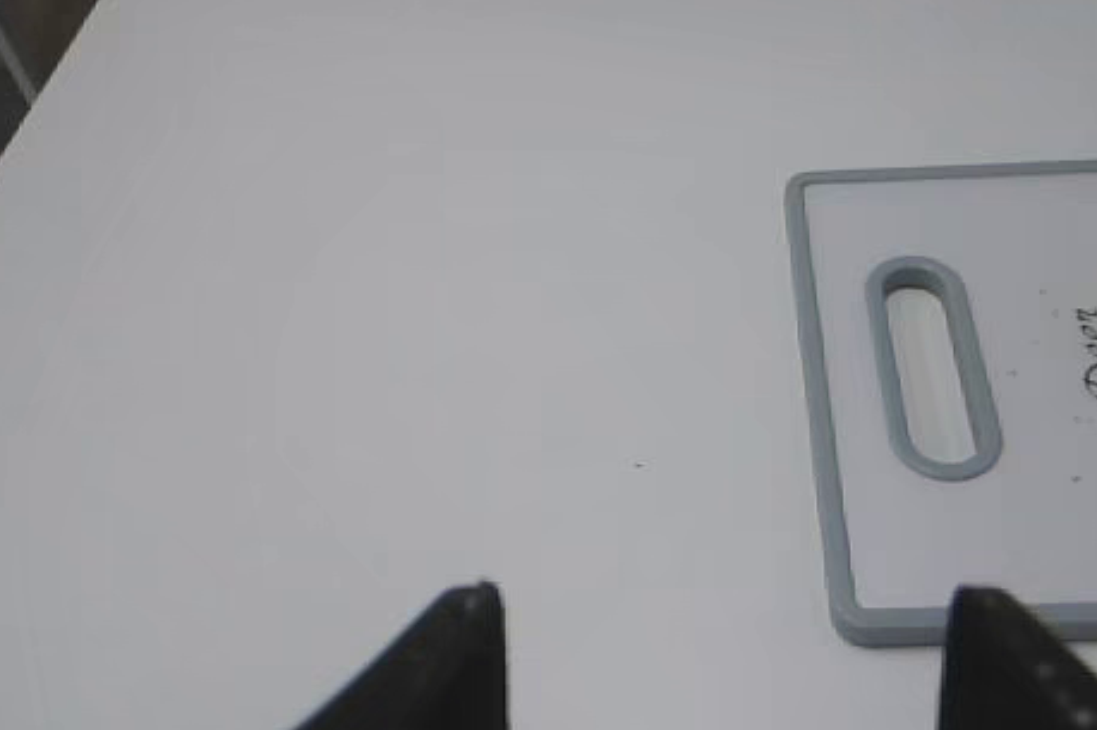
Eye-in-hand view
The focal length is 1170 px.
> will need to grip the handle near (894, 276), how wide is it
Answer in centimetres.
Around 4.0 centimetres
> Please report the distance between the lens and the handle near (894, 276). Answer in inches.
Around 19.2 inches
